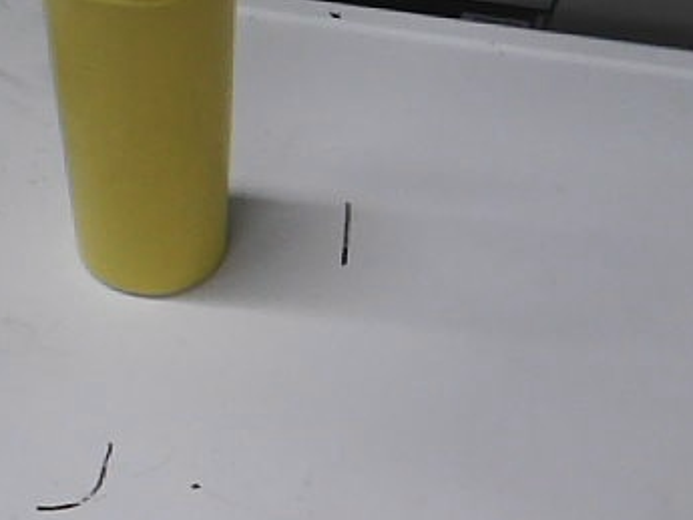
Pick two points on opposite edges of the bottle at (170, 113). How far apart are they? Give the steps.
Real span ≈ 5.8 cm
Edge pixels: (61, 113), (229, 113)
Span in pixels = 229 - 61 = 168 px
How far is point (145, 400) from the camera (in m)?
0.386
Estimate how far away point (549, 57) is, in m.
0.535
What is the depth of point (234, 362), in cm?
40.1
